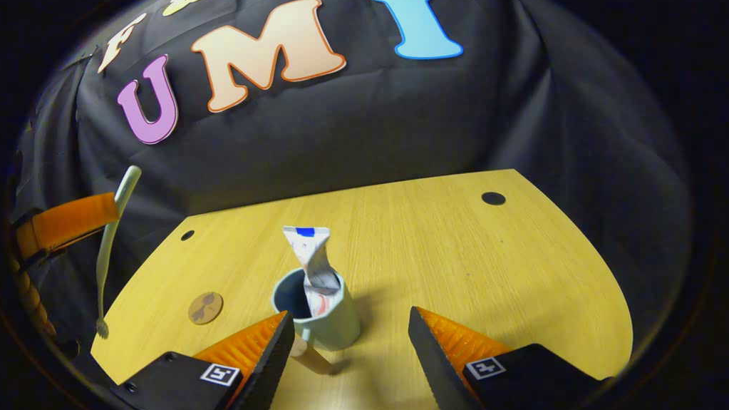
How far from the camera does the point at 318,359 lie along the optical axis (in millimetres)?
169

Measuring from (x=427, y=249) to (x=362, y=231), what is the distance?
14.0 centimetres

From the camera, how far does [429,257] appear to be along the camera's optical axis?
13.72 inches

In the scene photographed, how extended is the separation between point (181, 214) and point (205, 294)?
0.455 meters

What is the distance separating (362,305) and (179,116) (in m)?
0.692

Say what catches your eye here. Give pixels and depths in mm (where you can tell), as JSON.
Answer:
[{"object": "round brown coaster", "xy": [205, 308], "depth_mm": 300}, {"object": "wooden handle", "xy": [312, 357], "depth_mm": 161}, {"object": "pale blue cup", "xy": [329, 316], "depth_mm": 186}, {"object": "toothbrush", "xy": [104, 253]}, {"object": "yellow desktop", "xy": [463, 256], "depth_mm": 333}, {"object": "toothpaste tube", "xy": [315, 259], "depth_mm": 202}]

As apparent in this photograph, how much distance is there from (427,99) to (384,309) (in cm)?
50.1

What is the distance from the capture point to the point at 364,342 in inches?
9.23

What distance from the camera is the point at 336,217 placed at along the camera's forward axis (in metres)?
0.510

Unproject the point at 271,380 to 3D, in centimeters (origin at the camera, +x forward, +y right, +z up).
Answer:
(7.2, -4.4, -9.6)

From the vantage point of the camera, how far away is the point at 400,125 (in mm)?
514

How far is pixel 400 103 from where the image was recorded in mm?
483

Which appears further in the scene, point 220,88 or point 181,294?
point 220,88

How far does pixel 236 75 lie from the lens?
409 mm

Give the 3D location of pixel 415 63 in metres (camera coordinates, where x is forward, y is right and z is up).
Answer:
(0.424, 0.122, 0.375)

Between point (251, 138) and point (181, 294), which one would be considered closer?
point (181, 294)

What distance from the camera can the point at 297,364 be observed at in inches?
8.33

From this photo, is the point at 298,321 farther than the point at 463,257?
No
